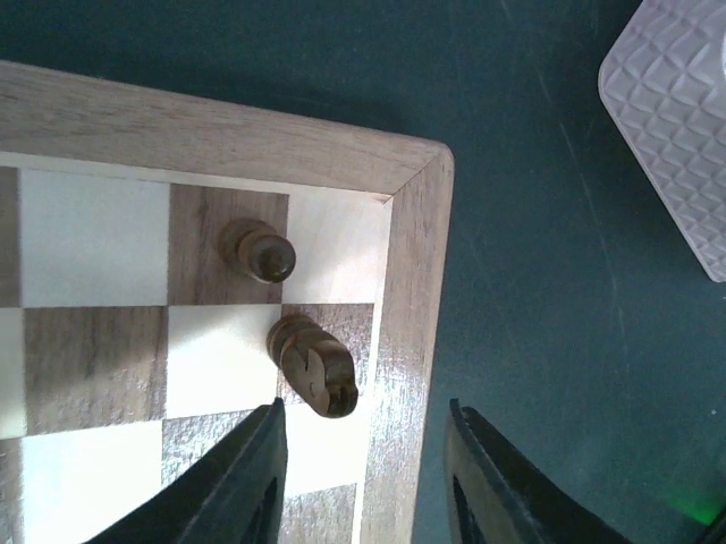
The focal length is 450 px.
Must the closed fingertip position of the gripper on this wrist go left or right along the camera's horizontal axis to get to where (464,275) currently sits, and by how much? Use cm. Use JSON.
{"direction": "right", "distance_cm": 4.1}

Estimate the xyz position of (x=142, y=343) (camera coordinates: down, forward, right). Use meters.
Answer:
(0.017, 0.111, -0.056)

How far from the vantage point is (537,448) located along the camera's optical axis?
224 millimetres

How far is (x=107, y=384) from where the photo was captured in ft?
0.356

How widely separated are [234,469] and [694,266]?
29.3 centimetres

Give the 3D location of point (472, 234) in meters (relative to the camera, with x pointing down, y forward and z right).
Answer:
(-0.017, 0.183, 0.044)

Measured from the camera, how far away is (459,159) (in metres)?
0.174

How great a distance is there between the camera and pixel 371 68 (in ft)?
0.499

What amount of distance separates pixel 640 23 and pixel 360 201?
166 millimetres

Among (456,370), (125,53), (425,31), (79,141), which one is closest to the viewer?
(79,141)

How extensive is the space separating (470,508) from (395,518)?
0.091m

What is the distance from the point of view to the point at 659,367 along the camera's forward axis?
0.860ft

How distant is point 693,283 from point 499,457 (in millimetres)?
264

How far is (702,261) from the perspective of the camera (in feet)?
0.849

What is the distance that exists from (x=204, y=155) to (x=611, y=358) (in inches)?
9.04

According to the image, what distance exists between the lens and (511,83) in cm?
18.0

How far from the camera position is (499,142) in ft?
0.596

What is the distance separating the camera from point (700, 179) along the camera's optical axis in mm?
207

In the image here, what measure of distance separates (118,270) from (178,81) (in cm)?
5.9

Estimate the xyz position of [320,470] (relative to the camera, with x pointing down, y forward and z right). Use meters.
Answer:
(0.062, 0.140, -0.014)

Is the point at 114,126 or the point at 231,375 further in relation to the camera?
the point at 231,375

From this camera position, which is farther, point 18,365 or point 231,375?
point 231,375

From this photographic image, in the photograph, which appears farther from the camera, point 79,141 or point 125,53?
point 125,53

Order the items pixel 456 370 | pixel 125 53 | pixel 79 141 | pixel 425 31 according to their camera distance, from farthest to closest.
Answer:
pixel 456 370 → pixel 425 31 → pixel 125 53 → pixel 79 141

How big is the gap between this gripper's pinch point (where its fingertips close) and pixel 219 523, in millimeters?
42

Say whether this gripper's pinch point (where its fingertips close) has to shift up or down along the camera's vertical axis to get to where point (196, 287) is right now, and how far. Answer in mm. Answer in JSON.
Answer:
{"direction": "up", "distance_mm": 30}

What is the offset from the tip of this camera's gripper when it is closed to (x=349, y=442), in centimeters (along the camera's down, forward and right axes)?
(2.1, 4.8, -0.5)
